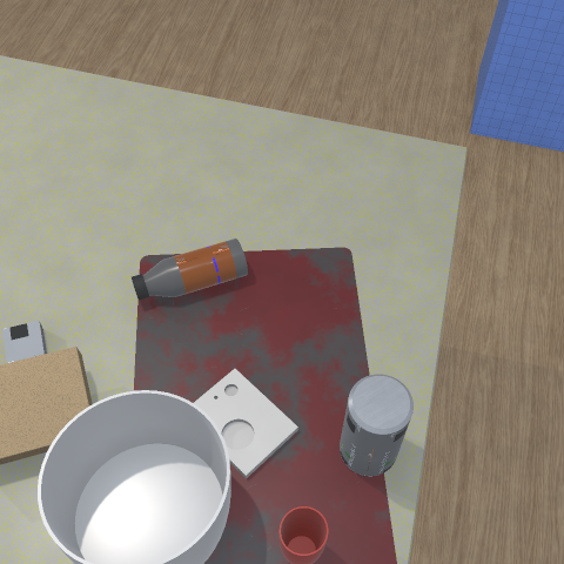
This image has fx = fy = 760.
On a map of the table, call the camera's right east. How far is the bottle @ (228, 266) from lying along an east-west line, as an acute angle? 22 degrees
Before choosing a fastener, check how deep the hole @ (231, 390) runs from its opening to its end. 0.006 metres
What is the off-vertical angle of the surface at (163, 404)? 1 degree
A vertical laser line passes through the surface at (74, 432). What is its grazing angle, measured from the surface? 1 degree
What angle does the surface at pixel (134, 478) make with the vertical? 90 degrees
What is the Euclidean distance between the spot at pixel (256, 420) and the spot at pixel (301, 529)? 0.134 metres
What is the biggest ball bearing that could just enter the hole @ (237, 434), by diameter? 0.036 metres
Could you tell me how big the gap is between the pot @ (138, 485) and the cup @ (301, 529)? 0.053 metres
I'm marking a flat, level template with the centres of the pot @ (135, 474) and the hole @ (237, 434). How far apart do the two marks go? 0.121 metres
